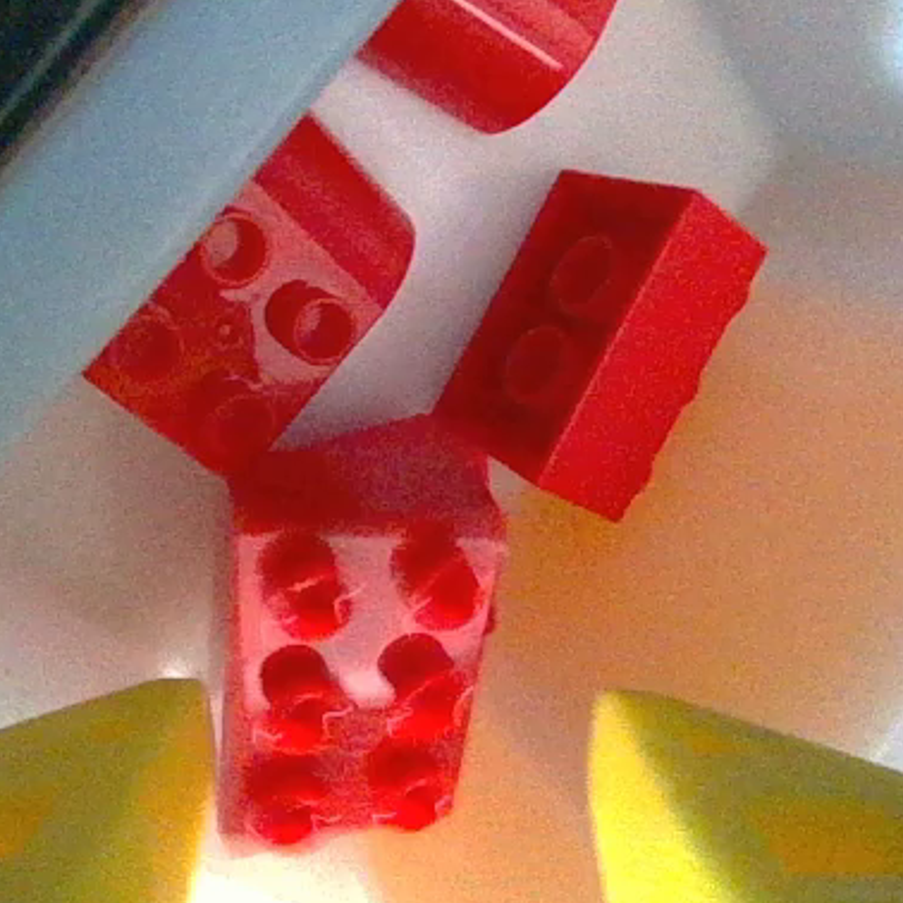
**To pick up the brick at pixel (600, 335), how wide is it across?**
3.3 centimeters

